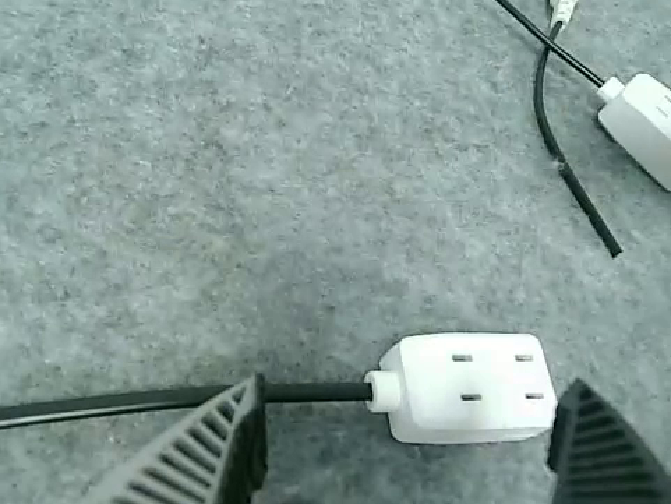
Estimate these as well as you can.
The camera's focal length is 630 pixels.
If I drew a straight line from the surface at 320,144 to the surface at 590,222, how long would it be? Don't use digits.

eleven centimetres

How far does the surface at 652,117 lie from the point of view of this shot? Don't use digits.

twenty-seven centimetres

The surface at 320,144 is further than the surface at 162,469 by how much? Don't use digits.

fourteen centimetres

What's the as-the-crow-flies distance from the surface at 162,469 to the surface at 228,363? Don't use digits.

nine centimetres

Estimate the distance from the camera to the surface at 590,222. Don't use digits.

twenty-six centimetres

